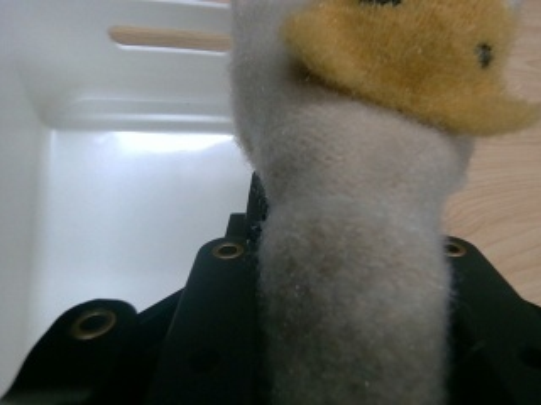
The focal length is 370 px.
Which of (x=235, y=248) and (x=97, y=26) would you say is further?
(x=97, y=26)

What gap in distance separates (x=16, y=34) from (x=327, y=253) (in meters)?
0.23

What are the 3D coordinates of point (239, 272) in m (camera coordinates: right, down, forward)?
(-0.006, 0.014, 0.076)

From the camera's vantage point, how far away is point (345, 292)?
61 millimetres

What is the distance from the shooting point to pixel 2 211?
0.21m

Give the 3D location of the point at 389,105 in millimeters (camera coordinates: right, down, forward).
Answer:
(24, -19, 71)

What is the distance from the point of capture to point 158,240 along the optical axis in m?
0.26

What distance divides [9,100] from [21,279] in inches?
4.19

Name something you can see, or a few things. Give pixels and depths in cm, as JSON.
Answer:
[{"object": "grey-and-yellow plush toy", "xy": [355, 253], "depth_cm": 6.2}, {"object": "white bin", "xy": [26, 169], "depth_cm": 23.6}]

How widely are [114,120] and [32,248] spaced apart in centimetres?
10.0

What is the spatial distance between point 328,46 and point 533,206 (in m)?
0.33

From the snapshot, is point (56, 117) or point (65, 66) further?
point (56, 117)

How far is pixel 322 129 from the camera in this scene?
70mm

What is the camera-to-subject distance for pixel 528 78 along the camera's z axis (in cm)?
34.2

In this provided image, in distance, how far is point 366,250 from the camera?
0.205ft

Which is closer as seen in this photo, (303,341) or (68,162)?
(303,341)

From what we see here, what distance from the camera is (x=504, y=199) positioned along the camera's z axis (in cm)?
31.1

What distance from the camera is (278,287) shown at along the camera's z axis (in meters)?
0.07
